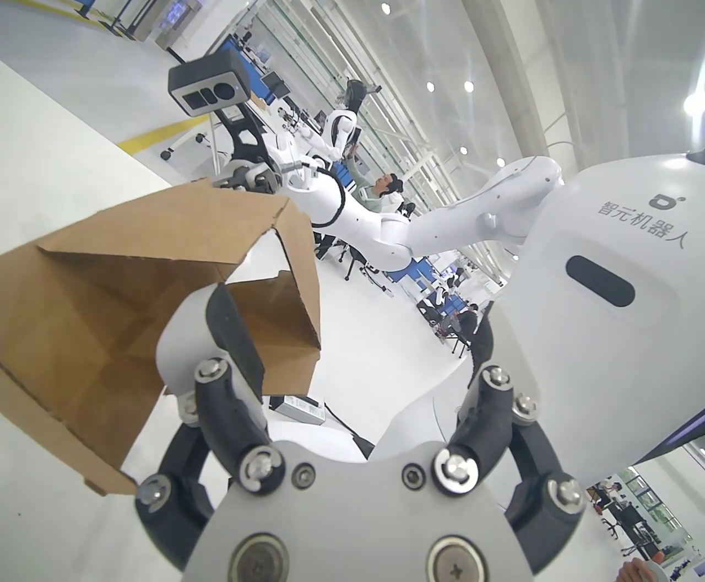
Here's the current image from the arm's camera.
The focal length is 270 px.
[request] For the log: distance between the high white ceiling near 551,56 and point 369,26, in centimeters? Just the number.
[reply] 310.3
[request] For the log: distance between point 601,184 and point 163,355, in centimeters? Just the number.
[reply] 38.0
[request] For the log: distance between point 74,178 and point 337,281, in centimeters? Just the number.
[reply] 304.5
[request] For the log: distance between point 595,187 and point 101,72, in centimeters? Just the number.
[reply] 336.1
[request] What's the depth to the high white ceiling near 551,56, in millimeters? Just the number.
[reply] 3526
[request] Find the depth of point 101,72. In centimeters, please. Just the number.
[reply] 192.8
